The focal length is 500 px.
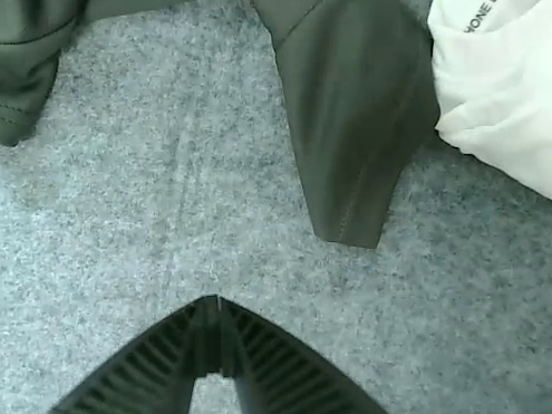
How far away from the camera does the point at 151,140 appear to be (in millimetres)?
231

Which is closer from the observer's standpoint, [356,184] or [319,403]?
[319,403]

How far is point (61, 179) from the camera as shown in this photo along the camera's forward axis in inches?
9.15

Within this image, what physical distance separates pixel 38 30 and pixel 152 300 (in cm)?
12.7

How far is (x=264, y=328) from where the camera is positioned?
4.66 inches

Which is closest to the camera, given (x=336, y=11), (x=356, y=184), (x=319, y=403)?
(x=319, y=403)

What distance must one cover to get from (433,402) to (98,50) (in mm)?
225

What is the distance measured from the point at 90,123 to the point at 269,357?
0.542 feet

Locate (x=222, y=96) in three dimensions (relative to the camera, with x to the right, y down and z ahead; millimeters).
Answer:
(-24, -50, 229)

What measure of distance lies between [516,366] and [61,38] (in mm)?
252

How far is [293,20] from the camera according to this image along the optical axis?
20.1 cm

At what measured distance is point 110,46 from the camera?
0.227 m

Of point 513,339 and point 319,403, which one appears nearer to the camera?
point 319,403

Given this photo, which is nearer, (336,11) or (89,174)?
(336,11)

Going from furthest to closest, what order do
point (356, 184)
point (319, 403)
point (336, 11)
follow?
point (356, 184), point (336, 11), point (319, 403)

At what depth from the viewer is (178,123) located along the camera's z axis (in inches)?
9.05

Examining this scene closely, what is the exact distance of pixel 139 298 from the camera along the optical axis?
23.7 centimetres

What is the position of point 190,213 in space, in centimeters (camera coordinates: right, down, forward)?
(-4.0, 0.3, 23.3)

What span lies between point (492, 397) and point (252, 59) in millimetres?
192

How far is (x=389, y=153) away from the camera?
0.219m

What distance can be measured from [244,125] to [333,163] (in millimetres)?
45

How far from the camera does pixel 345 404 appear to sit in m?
0.091

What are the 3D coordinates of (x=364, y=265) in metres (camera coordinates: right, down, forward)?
(0.041, 0.027, 0.235)
